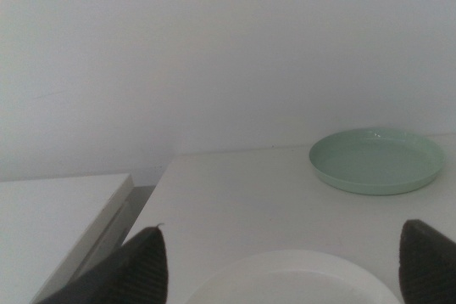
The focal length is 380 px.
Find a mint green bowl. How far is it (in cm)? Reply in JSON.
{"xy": [377, 159], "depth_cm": 57.2}
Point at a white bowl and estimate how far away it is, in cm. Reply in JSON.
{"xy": [288, 278], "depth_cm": 36.9}
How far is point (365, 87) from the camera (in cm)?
60.7
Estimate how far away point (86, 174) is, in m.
0.686
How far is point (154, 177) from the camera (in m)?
0.687
